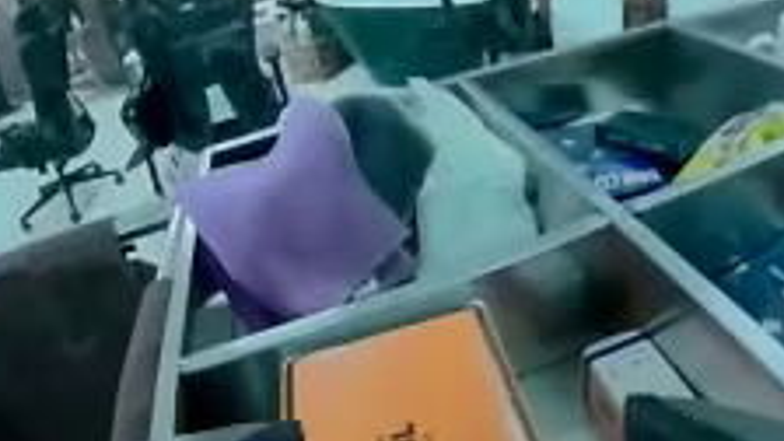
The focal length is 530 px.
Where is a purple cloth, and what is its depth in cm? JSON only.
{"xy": [295, 225], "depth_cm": 27.6}
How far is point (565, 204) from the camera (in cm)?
28.7
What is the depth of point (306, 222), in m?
0.28
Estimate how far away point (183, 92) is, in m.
1.99
